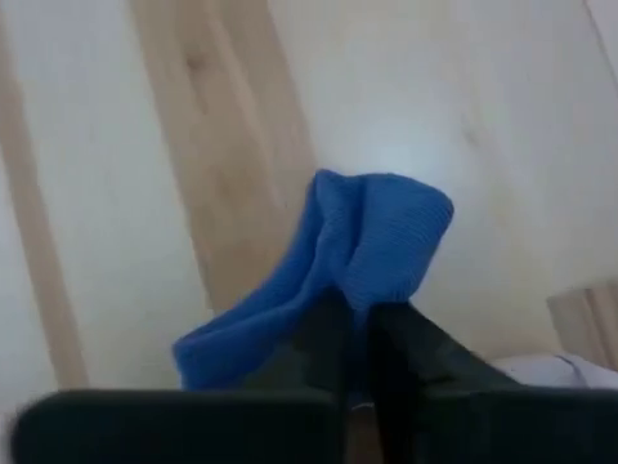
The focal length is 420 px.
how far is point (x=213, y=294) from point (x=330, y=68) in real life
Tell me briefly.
That's roughly 70 millimetres.

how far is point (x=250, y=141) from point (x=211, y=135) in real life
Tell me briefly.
That's roughly 11 millimetres.

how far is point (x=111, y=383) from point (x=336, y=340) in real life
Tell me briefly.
That's roughly 69 millimetres.

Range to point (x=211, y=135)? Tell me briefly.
Close to 114 millimetres.

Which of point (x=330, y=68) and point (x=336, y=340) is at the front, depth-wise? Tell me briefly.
Point (x=336, y=340) is nearer the lens.

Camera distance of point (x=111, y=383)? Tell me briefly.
Approximately 107 millimetres.

